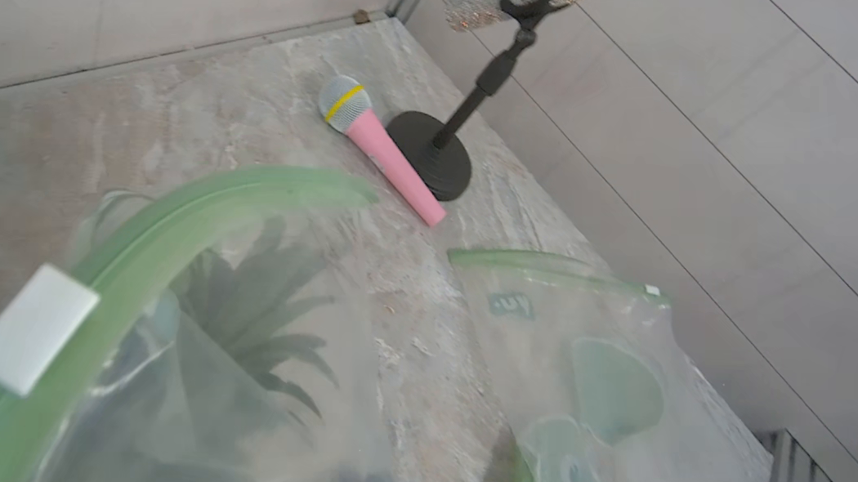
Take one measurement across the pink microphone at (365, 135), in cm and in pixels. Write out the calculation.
Real span ≈ 15.7 cm
Opposite edges: (329, 81), (416, 212)
Span in pixels = √((416 − 329)² + (212 − 81)²) = 157 px
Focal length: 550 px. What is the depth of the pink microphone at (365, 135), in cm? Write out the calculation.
Depth = focal length × real span / span in pixels = 550 × 15.7 / 157 = 55.0 cm
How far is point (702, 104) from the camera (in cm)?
63.3
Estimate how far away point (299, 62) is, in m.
0.614
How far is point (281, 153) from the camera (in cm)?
52.4
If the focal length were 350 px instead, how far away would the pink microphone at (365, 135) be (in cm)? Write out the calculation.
Depth = focal length × real span / span in pixels = 350 × 15.7 / 157 = 35.0 cm
